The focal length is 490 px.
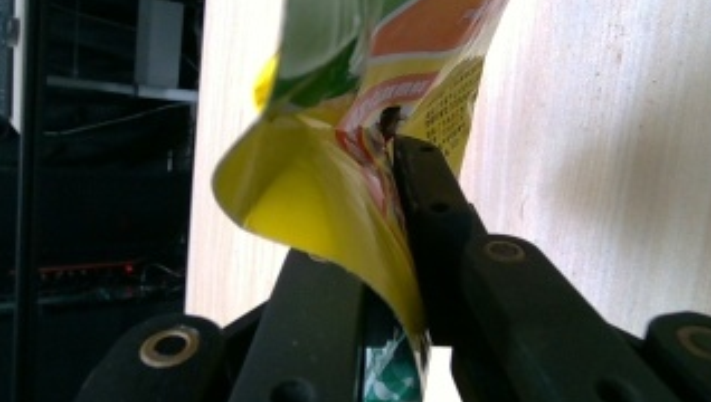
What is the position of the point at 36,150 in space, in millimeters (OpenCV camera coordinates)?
(-711, -113, 1073)

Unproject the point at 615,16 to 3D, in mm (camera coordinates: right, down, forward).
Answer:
(105, -75, 192)

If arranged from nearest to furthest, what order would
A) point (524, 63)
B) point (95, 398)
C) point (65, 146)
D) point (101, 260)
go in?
point (95, 398), point (524, 63), point (65, 146), point (101, 260)

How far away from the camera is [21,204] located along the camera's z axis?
3.501 ft

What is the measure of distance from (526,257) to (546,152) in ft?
0.52

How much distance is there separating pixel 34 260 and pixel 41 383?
1.591 ft

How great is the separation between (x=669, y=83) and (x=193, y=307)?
515mm

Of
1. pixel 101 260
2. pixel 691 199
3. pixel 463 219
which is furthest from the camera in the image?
pixel 101 260

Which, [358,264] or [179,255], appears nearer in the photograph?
[358,264]

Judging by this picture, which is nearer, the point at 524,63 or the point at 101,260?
the point at 524,63

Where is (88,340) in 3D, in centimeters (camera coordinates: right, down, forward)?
(-78.9, 41.2, 144.4)

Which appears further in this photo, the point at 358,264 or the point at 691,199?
the point at 691,199

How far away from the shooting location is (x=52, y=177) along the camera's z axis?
1521 mm

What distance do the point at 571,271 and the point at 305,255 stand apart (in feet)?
0.55

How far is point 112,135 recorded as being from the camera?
1.77 m

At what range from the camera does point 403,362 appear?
82 mm

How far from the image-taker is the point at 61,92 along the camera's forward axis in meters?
1.45

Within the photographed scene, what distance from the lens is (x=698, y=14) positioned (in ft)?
0.56

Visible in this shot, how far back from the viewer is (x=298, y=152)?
0.230ft

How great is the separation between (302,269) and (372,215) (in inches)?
0.53

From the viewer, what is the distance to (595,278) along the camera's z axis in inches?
7.97

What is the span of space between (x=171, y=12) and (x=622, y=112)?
5.419 ft

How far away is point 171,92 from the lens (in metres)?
1.60
